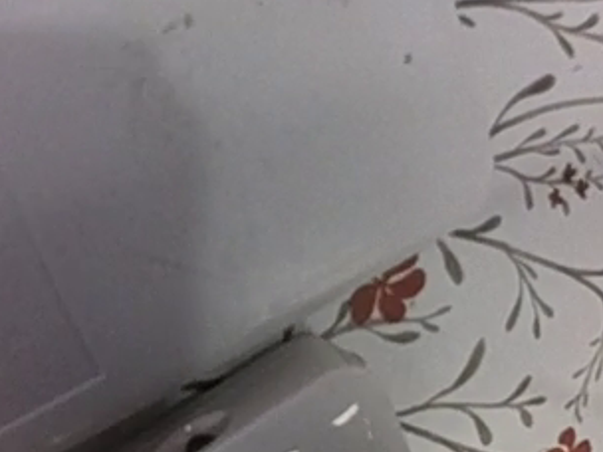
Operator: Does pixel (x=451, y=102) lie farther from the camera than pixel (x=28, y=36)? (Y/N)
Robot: Y
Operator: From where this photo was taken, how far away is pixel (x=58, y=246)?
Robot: 0.07 metres
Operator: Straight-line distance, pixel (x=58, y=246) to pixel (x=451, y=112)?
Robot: 0.06 metres
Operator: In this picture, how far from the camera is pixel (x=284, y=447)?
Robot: 0.09 metres
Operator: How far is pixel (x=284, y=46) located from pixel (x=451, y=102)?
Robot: 0.03 metres
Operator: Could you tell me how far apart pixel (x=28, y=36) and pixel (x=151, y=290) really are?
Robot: 0.03 metres
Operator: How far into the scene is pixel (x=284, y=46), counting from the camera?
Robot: 0.08 metres
